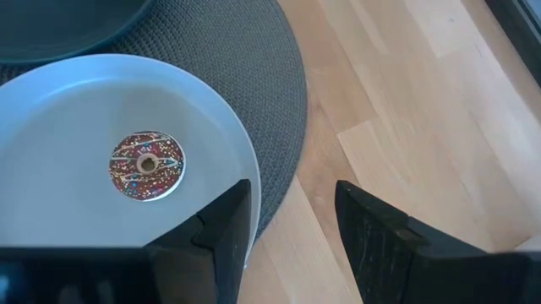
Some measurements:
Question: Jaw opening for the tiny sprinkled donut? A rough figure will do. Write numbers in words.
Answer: forty-seven millimetres

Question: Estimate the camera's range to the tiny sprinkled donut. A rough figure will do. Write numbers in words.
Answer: one hundred eighty-four millimetres

